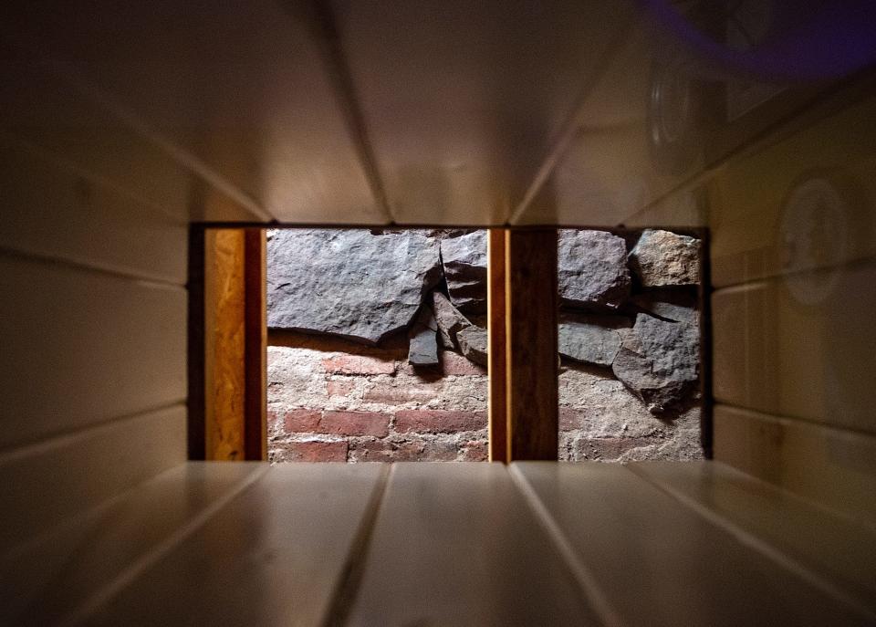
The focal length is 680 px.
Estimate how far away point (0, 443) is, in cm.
74.2
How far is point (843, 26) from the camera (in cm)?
60.6
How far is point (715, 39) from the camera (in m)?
0.612
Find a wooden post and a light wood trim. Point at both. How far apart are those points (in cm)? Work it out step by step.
Wooden post: pixel (497, 347), depth ≈ 123.2 cm
Light wood trim: pixel (234, 345), depth ≈ 127.7 cm
Offset across the image ≈ 49.0 cm
Depth offset = 127.7 - 123.2 = 4.5 cm
Straight-line distance = sqrt(offset across the image^2 + depth offset^2) = sqrt(49.0^2 + 4.5^2) = 49.2 cm
